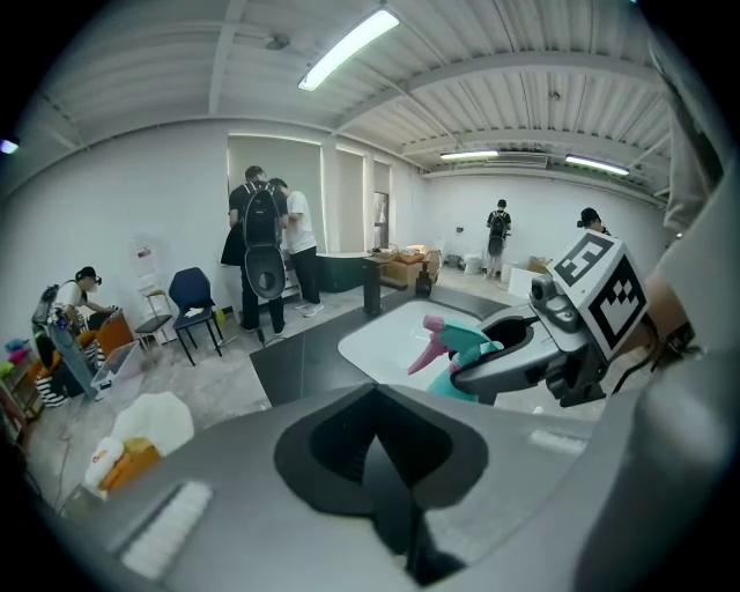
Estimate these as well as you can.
Estimate, in the real 3D scene, the distance from the surface at (500, 266) to the bottle at (457, 343). Report lengths in m.
Answer: 4.20 meters
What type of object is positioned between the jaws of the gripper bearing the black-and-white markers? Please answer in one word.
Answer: Bottle
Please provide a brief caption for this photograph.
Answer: People working in a white-walled workshop
Depth estimate for the surface at (454, 220), please. Report lengths in m.
Answer: 3.99 meters
How far off is the bottle at (457, 343) from whoever took this picture, in m?
Answer: 0.16 meters
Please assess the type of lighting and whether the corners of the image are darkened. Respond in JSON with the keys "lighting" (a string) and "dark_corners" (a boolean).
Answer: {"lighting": "indoor, with ceiling lights", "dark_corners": true}
